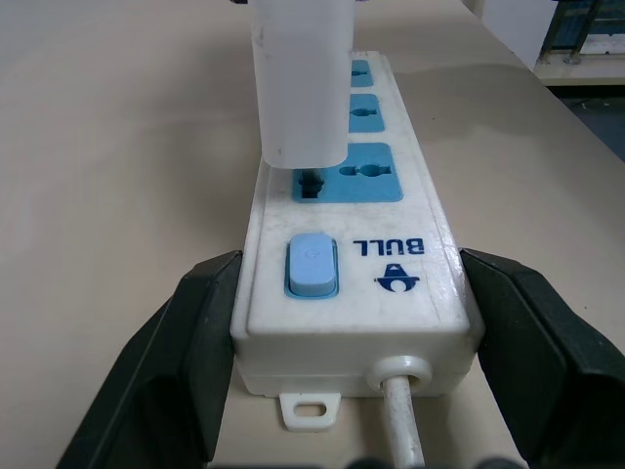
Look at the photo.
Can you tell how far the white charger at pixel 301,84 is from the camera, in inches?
3.3 in.

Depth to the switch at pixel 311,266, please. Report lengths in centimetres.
9.1 cm.

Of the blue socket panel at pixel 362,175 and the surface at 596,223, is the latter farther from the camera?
Yes.

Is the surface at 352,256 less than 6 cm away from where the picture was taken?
No.

